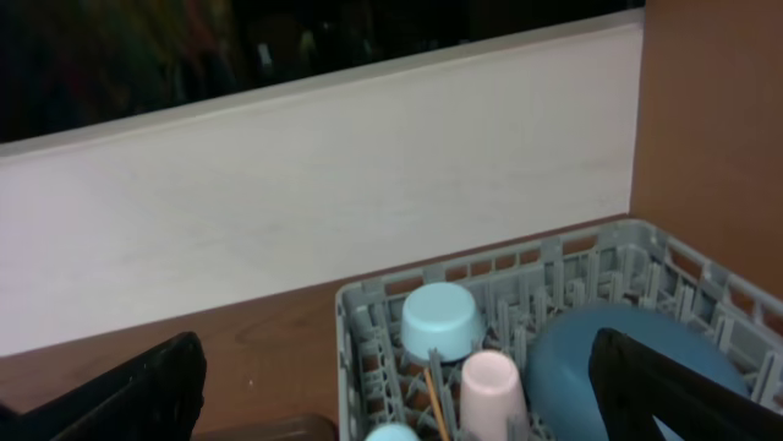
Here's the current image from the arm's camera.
How far from the camera would you say the light-blue cup seen at [442, 317] is? Answer in a sentence.
The light-blue cup seen at [442, 317] lies at roughly 50.4 cm from the camera.
Ignore everything else; how wide is the light-blue cup seen at [442, 317]? Answer in a sentence.
The real width of the light-blue cup seen at [442, 317] is roughly 10.4 cm.
Need depth of the chopstick seen at [428, 377] from the camera. Answer in a sentence.
Along the camera's viewing axis, the chopstick seen at [428, 377] is 50.4 cm out.
I'm wondering how far the light-blue cup seen at [442, 317] is from the chopstick seen at [428, 377]. Answer in a sentence.
Measured in 3D, the distance from the chopstick seen at [428, 377] to the light-blue cup seen at [442, 317] is 7.8 cm.
